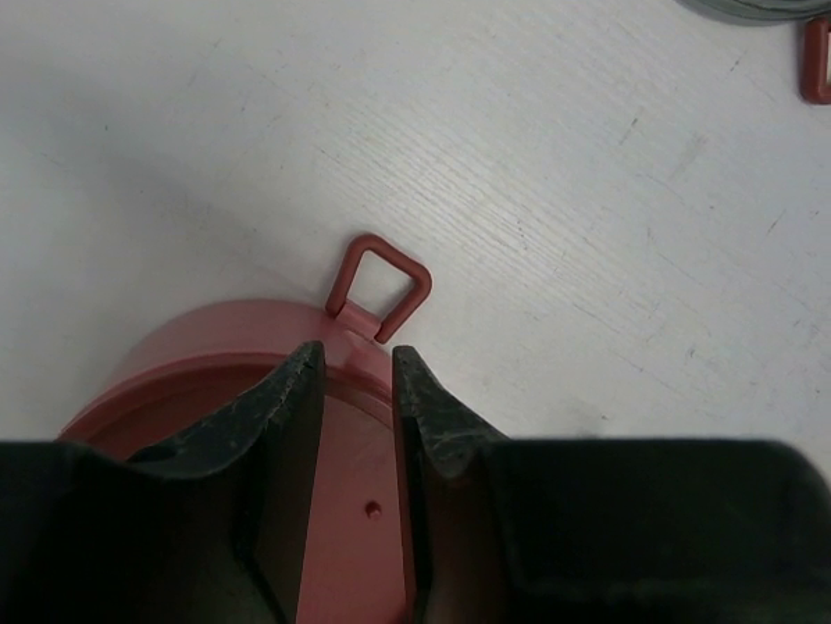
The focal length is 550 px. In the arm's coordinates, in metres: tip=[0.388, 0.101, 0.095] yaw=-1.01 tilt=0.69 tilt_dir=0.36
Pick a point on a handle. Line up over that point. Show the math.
Handle: pixel (345, 310)
Where the gripper would land: (333, 298)
Offset right in the image ≈ 0.005 m
Offset up in the image ≈ -0.005 m
Image right, in the arm's axes = (cos(yaw), sin(yaw)) = (cos(-1.01), sin(-1.01)) = (0.532, -0.847)
Image up, in the arm's axes = (-sin(yaw), cos(yaw)) = (0.847, 0.532)
Move = offset right · image right + offset up · image up = 0.005 · (0.532, -0.847) + (-0.005) · (0.847, 0.532) = (-0.002, -0.007) m
Target = tip + move = (0.388, 0.101) + (-0.002, -0.007) = (0.386, 0.094) m
Length of the move = √((-0.002)² + (-0.007)²) = 0.007 m
Already lined up (within 0.02 m)? 0.007 < 0.02, so yes
